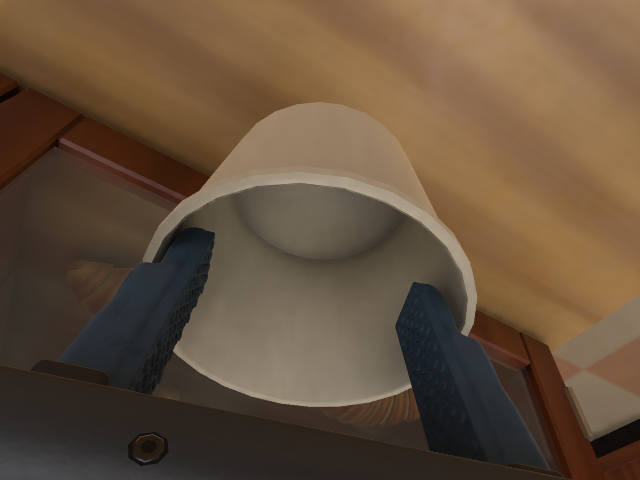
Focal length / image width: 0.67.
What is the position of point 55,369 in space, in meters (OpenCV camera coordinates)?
(-0.044, 0.022, 0.072)

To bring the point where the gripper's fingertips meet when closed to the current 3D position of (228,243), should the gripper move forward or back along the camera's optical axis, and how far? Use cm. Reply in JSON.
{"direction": "forward", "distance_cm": 3.8}

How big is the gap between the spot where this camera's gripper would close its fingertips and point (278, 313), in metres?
0.046

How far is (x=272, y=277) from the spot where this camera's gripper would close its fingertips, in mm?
54

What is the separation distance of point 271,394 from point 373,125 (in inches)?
4.32

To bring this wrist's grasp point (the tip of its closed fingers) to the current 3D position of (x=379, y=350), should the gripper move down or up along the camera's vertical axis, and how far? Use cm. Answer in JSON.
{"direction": "down", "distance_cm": 2.9}

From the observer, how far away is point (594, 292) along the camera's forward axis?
0.344 m

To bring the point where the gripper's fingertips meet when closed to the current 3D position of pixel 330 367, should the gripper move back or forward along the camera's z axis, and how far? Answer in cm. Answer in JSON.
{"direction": "forward", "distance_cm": 2.4}

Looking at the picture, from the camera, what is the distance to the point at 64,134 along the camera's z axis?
0.252 m

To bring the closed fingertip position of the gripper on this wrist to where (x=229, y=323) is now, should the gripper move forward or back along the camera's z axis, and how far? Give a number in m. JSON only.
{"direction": "forward", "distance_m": 0.023}

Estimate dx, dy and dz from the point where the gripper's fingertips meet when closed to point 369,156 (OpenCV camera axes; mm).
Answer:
(18, -40, -22)

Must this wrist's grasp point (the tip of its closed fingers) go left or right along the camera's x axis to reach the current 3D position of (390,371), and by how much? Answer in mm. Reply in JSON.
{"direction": "right", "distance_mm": 30}

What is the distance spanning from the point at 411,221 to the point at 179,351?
0.107m

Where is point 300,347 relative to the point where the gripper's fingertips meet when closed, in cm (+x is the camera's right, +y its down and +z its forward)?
(-0.5, 3.1, 3.1)

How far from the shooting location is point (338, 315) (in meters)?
0.193

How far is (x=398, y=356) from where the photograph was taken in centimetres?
16.4

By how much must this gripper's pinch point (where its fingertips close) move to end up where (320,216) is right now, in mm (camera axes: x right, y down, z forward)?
(4, -26, 51)

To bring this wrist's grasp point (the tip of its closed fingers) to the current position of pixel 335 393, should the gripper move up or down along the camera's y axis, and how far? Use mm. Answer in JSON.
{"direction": "down", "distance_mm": 45}

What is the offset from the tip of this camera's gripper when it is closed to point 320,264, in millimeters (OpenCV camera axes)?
(4, -2, 65)

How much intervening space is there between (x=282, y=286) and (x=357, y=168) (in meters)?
0.098
